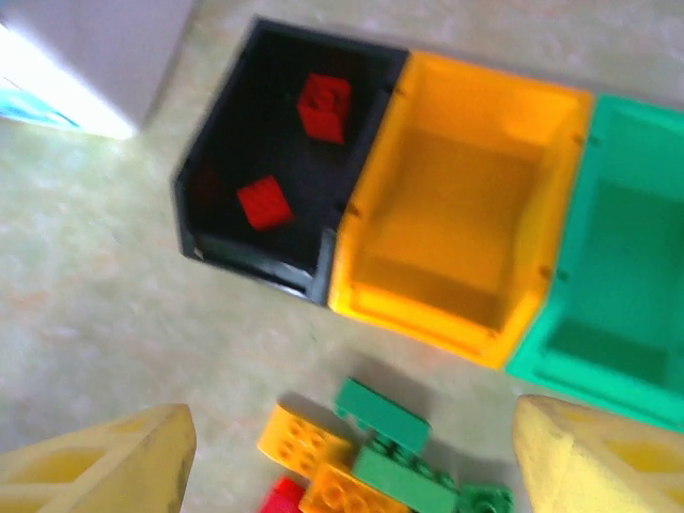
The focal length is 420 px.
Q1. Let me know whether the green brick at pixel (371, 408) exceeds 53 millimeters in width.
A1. no

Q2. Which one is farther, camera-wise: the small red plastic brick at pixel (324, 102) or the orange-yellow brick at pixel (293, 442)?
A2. small red plastic brick

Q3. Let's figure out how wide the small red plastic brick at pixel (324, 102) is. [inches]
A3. 1.6

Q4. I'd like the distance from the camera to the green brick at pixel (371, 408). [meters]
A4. 0.270

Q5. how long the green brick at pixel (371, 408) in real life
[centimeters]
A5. 6.3

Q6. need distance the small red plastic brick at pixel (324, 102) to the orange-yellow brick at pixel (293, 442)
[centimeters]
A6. 25.1

